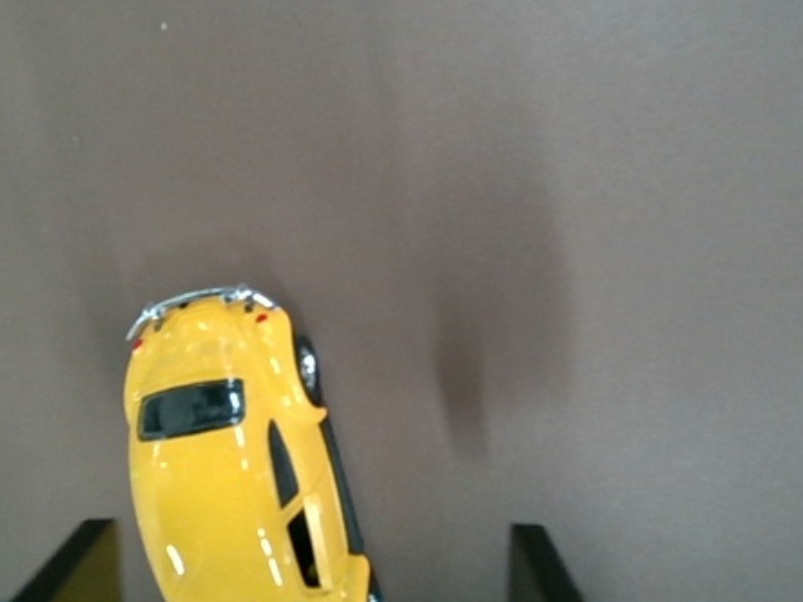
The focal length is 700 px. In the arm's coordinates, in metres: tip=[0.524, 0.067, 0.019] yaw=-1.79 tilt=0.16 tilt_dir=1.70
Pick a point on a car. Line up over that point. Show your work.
Car: pixel (247, 488)
Going straight down, the gripper lands at: (320, 542)
Error right in the image ≈ -0.013 m
Error up in the image ≈ 0.019 m
Image right, in the arm's axes = (cos(yaw), sin(yaw)) = (cos(-1.79), sin(-1.79)) = (-0.217, -0.976)
Image up, in the arm's axes = (-sin(yaw), cos(yaw)) = (0.976, -0.217)
Move = error right × image right + error up × image up = -0.013 × (-0.217, -0.976) + 0.019 × (0.976, -0.217) = (0.021, 0.009) m
New position = tip + move = (0.524, 0.067) + (0.021, 0.009) = (0.545, 0.076) m
Distance to move = √(0.021² + 0.009²) = 0.023 m
Lined up to begin with (within 0.02 m)? 0.023 ≥ 0.02, so no
